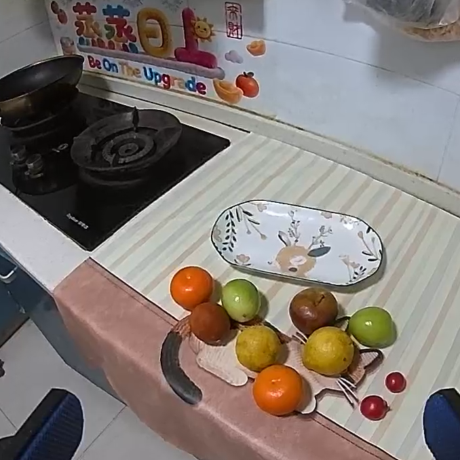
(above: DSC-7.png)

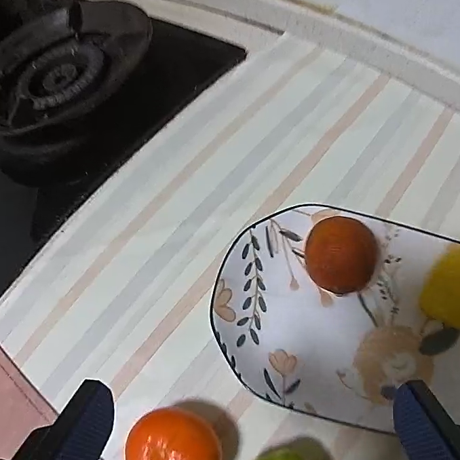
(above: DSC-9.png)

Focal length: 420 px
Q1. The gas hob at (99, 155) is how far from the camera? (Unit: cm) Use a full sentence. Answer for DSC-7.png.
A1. The camera depth at the gas hob at (99, 155) is 85 centimetres.

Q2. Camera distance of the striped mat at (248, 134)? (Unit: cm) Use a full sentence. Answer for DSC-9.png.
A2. The camera depth at the striped mat at (248, 134) is 39 centimetres.

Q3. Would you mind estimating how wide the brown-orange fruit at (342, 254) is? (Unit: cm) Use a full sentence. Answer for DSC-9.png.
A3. In reality, the brown-orange fruit at (342, 254) is 5 centimetres wide.

